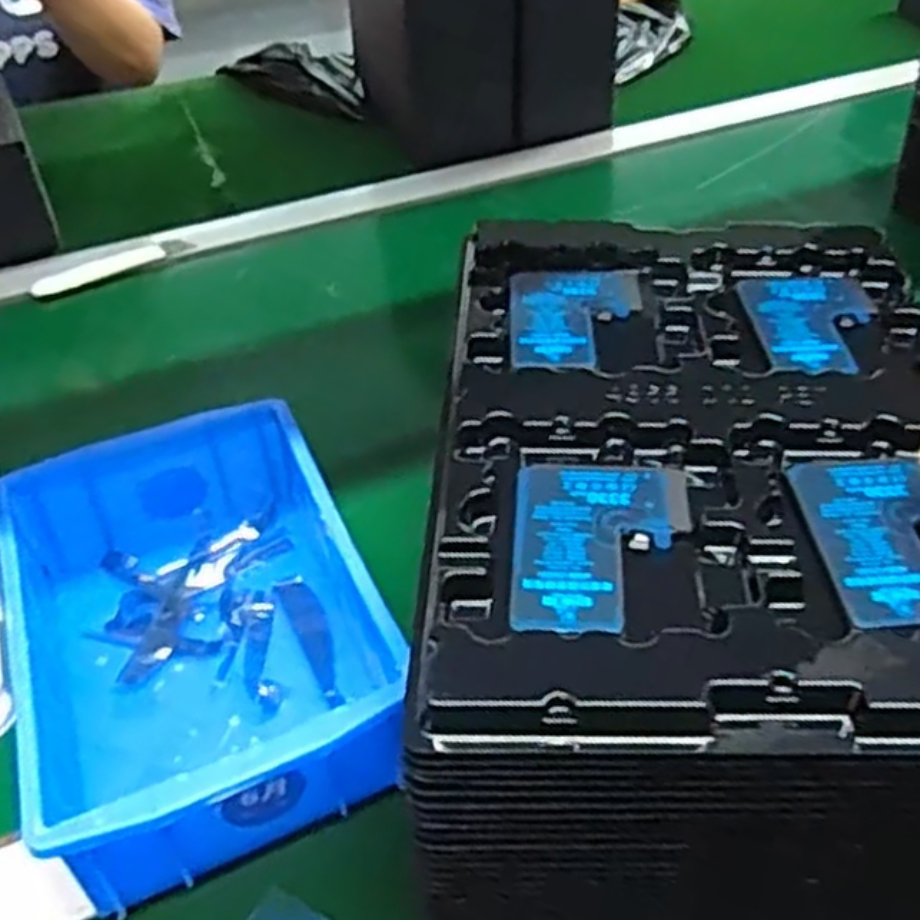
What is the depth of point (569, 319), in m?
0.445
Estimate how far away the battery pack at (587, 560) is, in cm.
34.0
